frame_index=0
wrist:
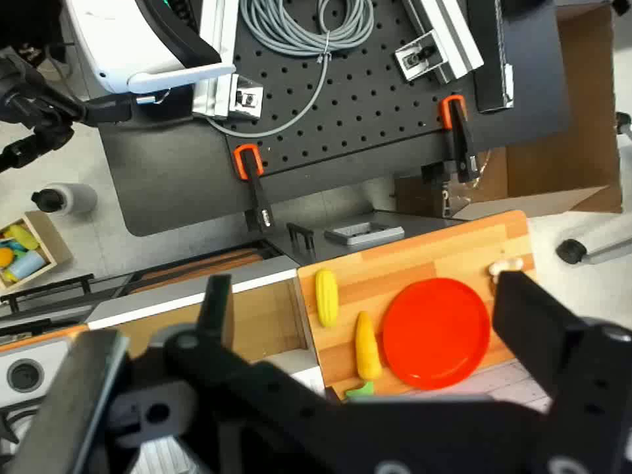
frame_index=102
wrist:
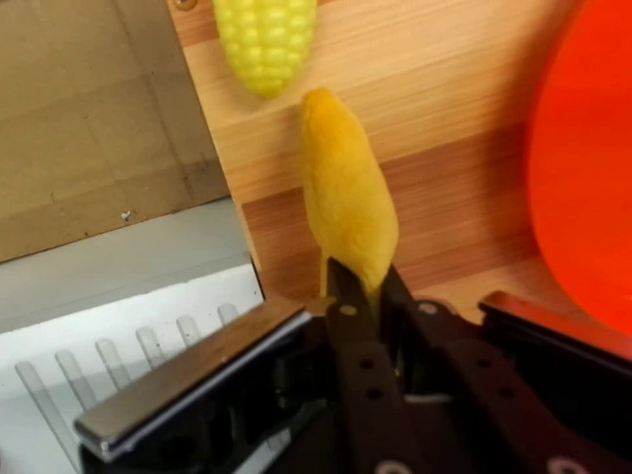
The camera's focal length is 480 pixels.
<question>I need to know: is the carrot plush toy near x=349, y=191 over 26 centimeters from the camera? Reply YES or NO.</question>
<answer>NO</answer>
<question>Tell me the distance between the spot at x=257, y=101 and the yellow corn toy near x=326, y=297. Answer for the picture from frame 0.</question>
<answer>Measured in 3D, the distance from the spot at x=257, y=101 to the yellow corn toy near x=326, y=297 is 31.8 centimeters.</answer>
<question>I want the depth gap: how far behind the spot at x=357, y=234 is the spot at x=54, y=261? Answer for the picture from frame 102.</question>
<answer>The extra depth of the spot at x=54, y=261 over the spot at x=357, y=234 is 12.4 centimeters.</answer>
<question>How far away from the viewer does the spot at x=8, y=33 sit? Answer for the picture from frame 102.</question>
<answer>Along the camera's viewing axis, the spot at x=8, y=33 is 24.0 centimeters out.</answer>
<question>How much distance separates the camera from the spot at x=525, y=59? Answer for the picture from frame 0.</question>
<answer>The camera sees the spot at x=525, y=59 at a depth of 67.1 centimeters.</answer>
